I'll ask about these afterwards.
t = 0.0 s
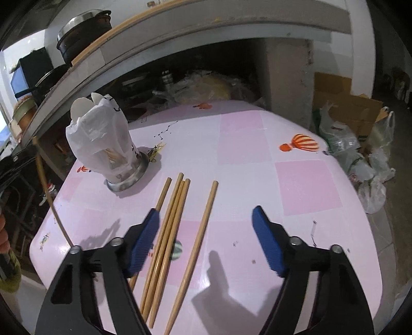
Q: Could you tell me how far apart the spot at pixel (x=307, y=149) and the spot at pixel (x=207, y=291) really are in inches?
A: They're about 10.9 inches apart.
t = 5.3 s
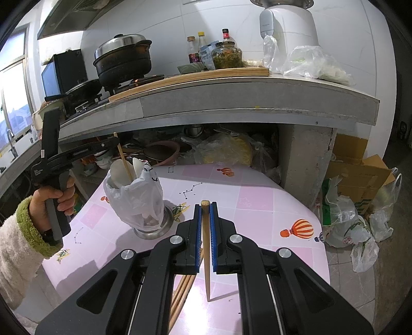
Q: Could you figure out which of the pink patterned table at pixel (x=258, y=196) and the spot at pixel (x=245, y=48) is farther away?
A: the spot at pixel (x=245, y=48)
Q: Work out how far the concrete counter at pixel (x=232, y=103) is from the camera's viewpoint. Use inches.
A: The camera is 12.0 inches from the concrete counter at pixel (x=232, y=103).
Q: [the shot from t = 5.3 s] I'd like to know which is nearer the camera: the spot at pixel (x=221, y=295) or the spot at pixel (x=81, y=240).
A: Going with the spot at pixel (x=221, y=295).
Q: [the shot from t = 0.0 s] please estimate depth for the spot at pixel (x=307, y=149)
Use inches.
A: Maybe 9.7 inches.
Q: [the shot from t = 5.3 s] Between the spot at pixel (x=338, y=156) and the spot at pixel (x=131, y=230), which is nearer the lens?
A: The spot at pixel (x=131, y=230) is closest.
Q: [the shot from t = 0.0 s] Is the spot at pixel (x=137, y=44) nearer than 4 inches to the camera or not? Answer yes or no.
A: no
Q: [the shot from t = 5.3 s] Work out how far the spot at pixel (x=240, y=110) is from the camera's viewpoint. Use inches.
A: 12.2 inches, roughly.
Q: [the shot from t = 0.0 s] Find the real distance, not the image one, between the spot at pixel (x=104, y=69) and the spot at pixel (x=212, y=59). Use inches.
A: Looks like 21.3 inches.
